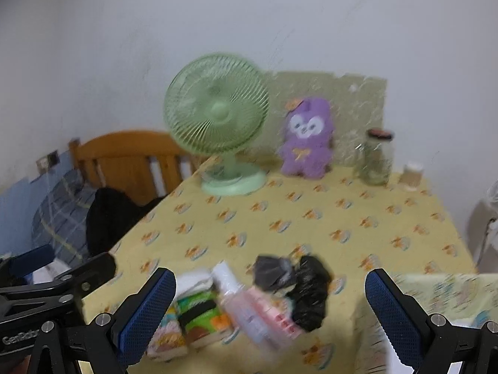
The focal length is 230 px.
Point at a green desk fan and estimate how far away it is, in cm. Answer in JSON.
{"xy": [216, 103], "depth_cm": 38.5}
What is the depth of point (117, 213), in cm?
75.4
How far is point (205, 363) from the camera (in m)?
0.21
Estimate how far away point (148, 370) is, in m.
0.19
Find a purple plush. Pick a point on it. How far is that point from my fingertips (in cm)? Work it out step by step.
Where the fingertips would meet: pixel (271, 268), depth ≈ 12.9 cm
Purple plush: pixel (305, 152), depth ≈ 57.0 cm
Forward = object depth - fingertip depth = 57.0 - 12.9 = 44.1 cm
Right of the fingertips ≈ 9.0 cm
Down from the fingertips ≈ -17.1 cm
Total distance = √(forward² + right² + down²) = √(44.1² + 9.0² + (-17.1)²) = 48.1 cm
